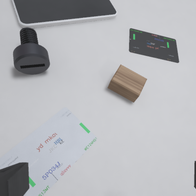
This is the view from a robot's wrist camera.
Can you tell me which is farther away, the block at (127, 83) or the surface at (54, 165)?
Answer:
The block at (127, 83)
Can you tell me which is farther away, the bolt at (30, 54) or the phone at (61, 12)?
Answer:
The phone
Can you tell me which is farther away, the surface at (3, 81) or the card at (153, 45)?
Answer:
The card at (153, 45)
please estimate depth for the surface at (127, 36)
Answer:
27.9 cm
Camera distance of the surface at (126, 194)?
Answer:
17.3 cm
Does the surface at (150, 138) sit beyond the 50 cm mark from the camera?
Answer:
No
